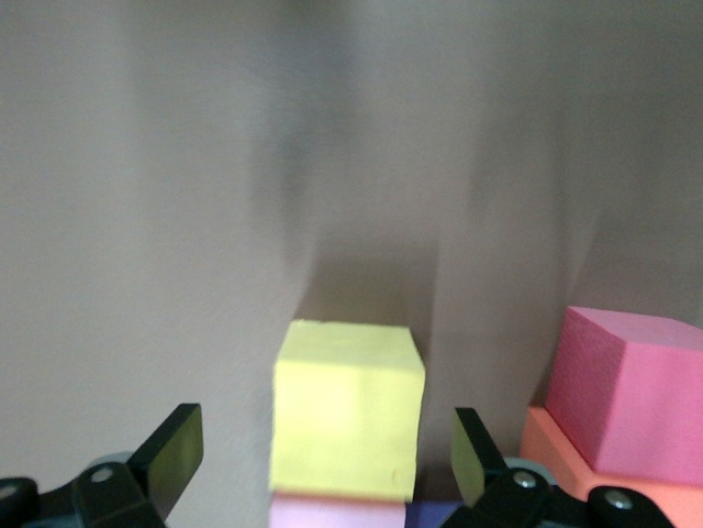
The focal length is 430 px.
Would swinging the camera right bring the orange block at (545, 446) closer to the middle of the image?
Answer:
yes
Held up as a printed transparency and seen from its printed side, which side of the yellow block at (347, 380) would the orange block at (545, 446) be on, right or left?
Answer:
right
